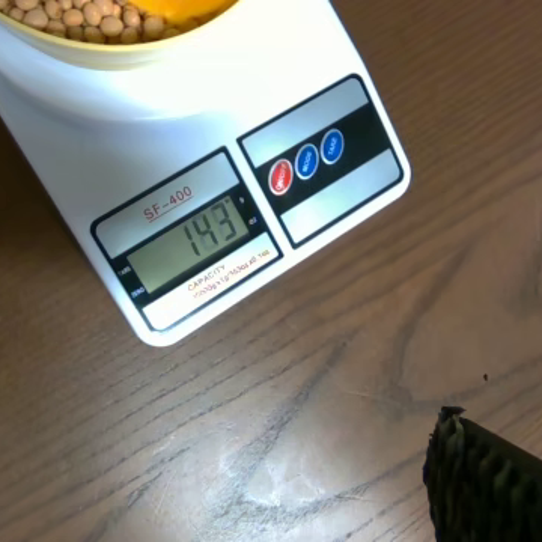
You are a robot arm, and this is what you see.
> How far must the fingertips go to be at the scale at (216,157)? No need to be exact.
140 millimeters.
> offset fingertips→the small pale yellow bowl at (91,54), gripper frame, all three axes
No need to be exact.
Left: 38 millimeters / up: 65 millimeters / forward: 112 millimeters.
